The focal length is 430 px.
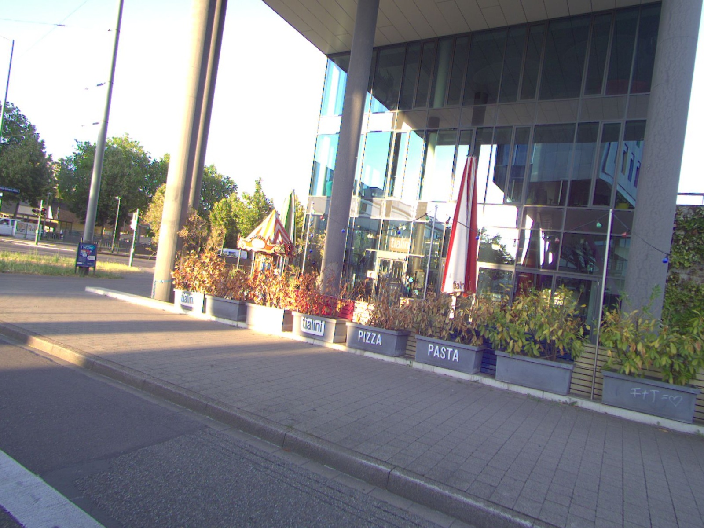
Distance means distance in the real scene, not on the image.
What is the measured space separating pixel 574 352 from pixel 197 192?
1186cm

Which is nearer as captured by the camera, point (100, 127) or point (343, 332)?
point (343, 332)

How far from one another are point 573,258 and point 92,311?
13134 millimetres

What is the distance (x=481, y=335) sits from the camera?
6753 mm

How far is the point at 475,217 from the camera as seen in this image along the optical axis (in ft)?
34.5

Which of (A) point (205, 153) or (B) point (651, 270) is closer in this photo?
(B) point (651, 270)

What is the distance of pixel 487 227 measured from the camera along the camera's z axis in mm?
15055

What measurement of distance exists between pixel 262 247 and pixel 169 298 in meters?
2.82

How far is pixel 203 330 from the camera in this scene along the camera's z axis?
834 centimetres

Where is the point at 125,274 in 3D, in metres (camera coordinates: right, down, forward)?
(-10.70, 0.48, 21.18)

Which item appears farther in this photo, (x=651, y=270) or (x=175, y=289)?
(x=175, y=289)

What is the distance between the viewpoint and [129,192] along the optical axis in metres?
61.3

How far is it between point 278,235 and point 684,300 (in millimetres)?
15203

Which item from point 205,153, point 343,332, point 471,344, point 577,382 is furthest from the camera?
point 205,153

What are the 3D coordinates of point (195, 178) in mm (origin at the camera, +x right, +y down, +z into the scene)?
(-4868, -2567, 13931)

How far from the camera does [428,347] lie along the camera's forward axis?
6.73m

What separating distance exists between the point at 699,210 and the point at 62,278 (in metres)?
23.5

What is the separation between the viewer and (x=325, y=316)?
330 inches

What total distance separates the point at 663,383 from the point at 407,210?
1215 cm

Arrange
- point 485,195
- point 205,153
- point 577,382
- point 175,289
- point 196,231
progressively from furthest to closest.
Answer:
1. point 485,195
2. point 205,153
3. point 196,231
4. point 175,289
5. point 577,382

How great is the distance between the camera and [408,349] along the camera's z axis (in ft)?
24.3

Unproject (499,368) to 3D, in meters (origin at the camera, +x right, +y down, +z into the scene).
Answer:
(2.13, 1.44, 6.11)

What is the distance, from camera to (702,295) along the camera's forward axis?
50.8 ft
